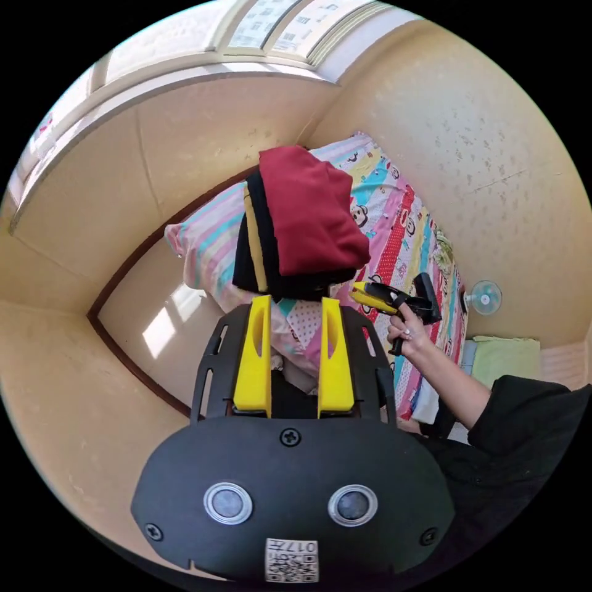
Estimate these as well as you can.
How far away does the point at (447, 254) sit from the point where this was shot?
1.330 m
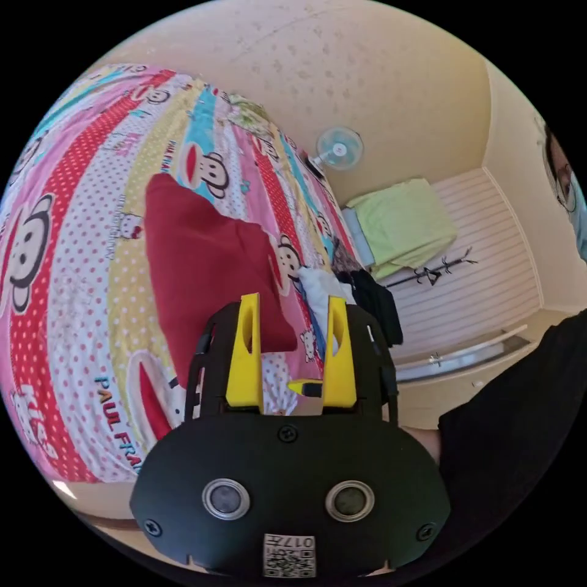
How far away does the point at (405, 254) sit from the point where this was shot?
2.024 m
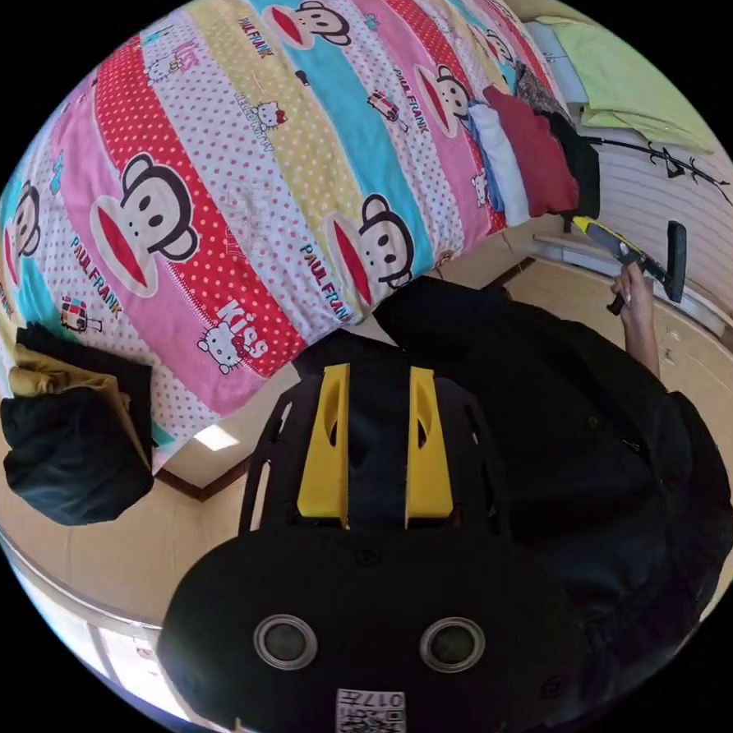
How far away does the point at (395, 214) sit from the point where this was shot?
0.439 m
